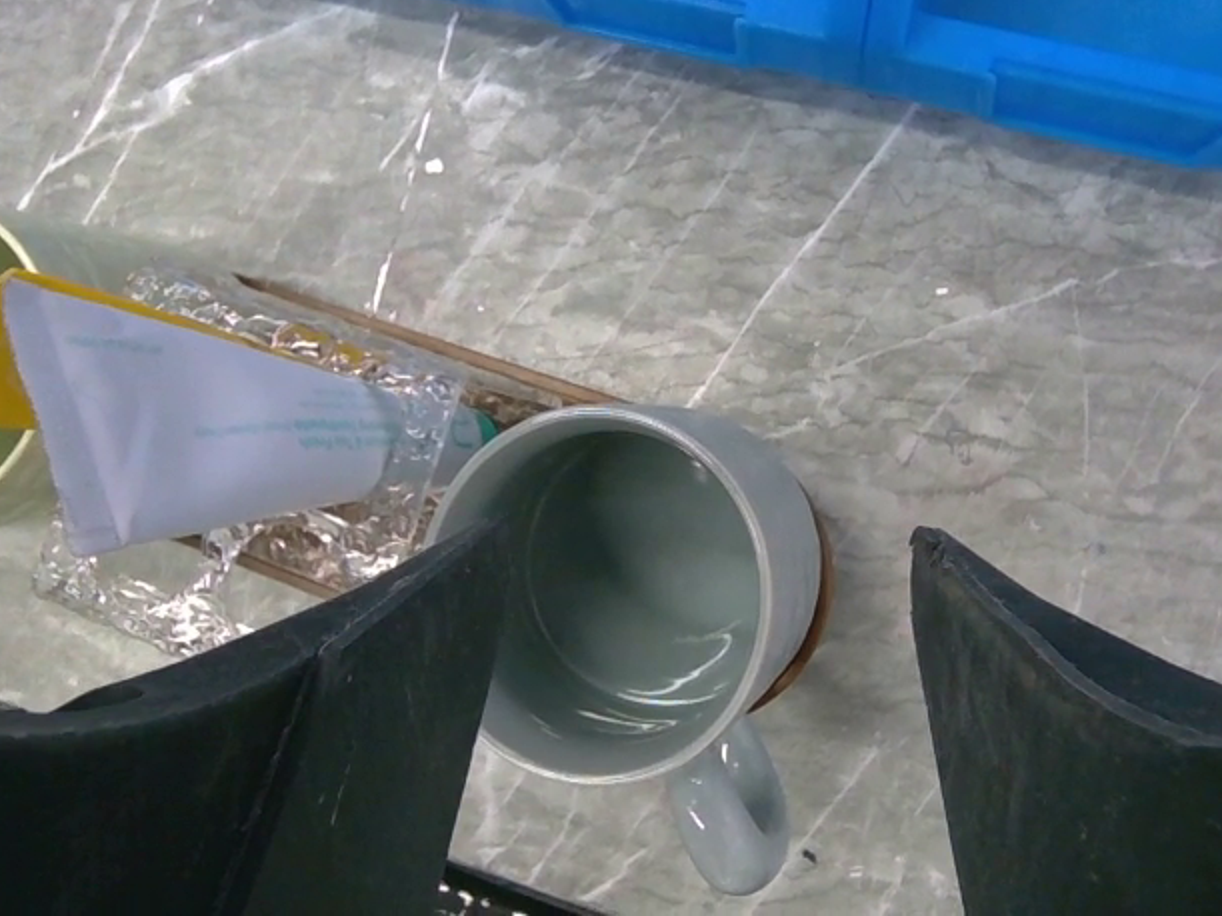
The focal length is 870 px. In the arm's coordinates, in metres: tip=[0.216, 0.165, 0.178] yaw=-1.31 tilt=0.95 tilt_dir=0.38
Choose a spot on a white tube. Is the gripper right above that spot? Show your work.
White tube: at (207, 435)
Spot straight below the gripper: (752, 528)
Offset right in the picture ≈ -0.102 m
Offset up in the picture ≈ 0.019 m
Picture right, in the arm's axes = (cos(yaw), sin(yaw)) = (cos(-1.31), sin(-1.31)) = (0.258, -0.966)
Picture up, in the arm's axes = (-sin(yaw), cos(yaw)) = (0.966, 0.258)
Move = offset right * picture right + offset up * picture up = -0.102 * (0.258, -0.966) + 0.019 * (0.966, 0.258) = (-0.008, 0.103) m
Goal = tip + move = (0.216, 0.165) + (-0.008, 0.103) = (0.208, 0.268) m
Length of the move = sqrt((-0.008)^2 + 0.103^2) = 0.103 m
Lined up (within 0.02 m)? 0.103 >= 0.02, so no
